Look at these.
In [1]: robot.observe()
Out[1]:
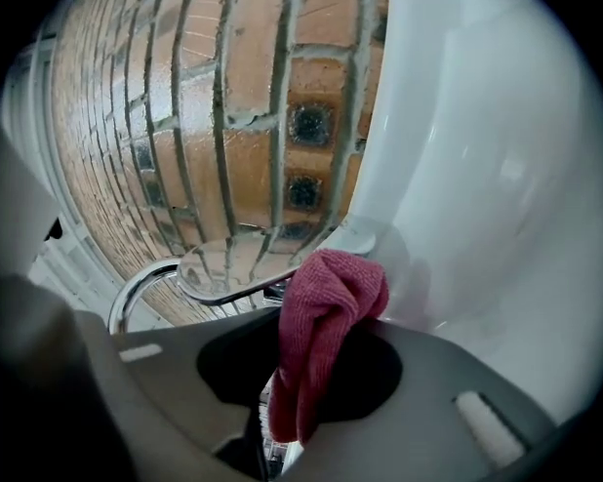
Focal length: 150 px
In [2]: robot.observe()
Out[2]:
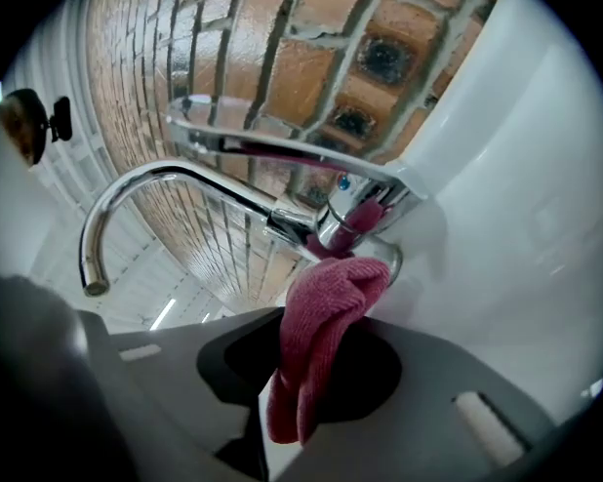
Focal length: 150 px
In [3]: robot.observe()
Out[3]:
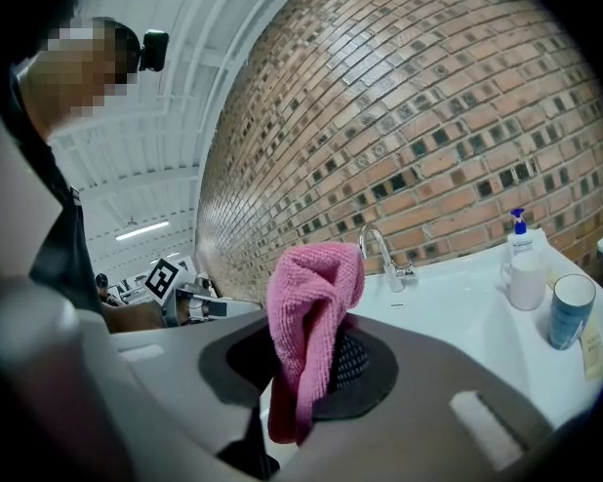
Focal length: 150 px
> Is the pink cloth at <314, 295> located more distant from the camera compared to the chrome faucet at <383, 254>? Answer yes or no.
no
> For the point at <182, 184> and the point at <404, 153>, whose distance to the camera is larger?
point at <182, 184>
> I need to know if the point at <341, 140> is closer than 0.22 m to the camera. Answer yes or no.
no
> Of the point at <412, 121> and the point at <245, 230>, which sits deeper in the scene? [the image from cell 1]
point at <245, 230>
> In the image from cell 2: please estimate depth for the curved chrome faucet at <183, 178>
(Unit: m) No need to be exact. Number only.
0.10
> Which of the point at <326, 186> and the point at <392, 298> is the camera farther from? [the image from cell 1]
point at <326, 186>
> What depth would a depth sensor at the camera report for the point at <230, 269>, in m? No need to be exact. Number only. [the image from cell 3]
1.94
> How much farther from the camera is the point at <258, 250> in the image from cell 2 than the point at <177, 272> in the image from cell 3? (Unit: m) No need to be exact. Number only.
0.14
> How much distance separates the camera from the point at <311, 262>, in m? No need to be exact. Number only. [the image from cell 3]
0.08
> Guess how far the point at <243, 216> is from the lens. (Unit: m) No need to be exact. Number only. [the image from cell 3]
1.17
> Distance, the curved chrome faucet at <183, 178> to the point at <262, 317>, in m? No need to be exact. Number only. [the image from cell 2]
0.13
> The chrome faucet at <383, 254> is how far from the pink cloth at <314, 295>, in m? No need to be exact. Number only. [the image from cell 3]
0.44
